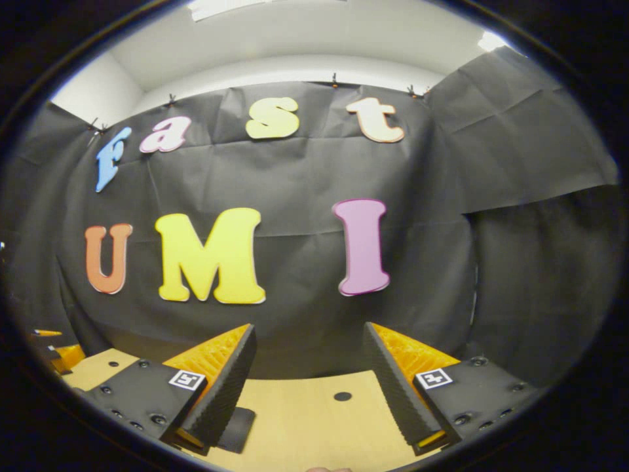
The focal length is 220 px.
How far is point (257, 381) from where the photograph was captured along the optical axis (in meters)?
0.578

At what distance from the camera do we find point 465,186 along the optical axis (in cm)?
64.5

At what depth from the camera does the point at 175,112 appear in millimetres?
629

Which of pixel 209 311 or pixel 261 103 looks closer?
pixel 209 311

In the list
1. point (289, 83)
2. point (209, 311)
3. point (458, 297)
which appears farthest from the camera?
point (289, 83)

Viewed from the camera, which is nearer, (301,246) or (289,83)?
(301,246)

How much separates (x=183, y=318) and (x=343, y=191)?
0.686 meters

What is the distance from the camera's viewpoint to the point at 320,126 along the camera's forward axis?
71.9cm

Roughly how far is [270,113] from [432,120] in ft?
2.429

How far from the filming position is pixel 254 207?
1.973 feet

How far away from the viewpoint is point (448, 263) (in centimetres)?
65.4

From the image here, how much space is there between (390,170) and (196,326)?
86.7 centimetres

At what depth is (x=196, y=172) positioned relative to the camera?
60.8 centimetres

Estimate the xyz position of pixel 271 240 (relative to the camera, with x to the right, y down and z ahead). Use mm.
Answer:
(-122, 16, 588)

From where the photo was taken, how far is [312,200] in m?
0.632

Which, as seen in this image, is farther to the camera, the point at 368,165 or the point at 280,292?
the point at 368,165

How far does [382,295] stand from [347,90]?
3.349ft

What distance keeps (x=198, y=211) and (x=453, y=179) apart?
3.108 feet

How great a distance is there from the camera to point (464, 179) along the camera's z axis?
0.648m

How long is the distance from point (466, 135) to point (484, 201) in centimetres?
32.7

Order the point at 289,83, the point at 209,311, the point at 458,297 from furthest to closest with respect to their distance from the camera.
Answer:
the point at 289,83 → the point at 458,297 → the point at 209,311

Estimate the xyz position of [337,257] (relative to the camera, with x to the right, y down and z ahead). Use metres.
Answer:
(0.065, 0.072, 0.597)

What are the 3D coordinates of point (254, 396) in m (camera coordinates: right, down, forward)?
(-0.193, 0.595, 0.468)
